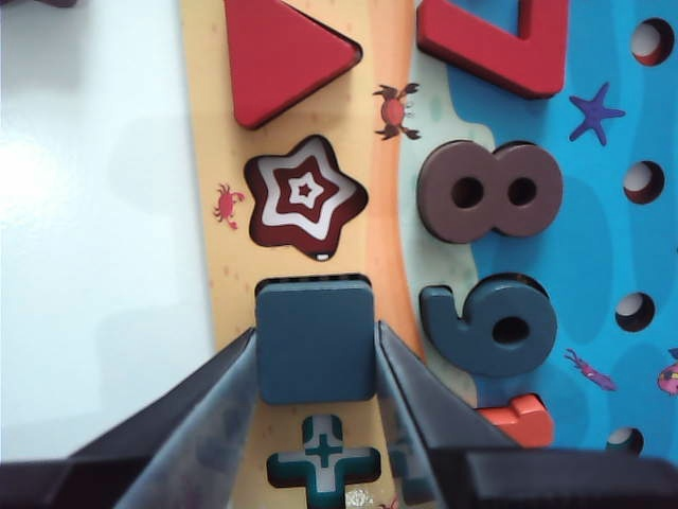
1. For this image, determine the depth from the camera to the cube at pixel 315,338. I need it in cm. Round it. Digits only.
12
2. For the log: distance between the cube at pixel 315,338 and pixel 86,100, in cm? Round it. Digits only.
9
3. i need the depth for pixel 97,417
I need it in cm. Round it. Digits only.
15
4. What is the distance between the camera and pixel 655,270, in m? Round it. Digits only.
0.15
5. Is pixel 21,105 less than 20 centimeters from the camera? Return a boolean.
true
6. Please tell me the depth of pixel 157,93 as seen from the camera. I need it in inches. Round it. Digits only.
5
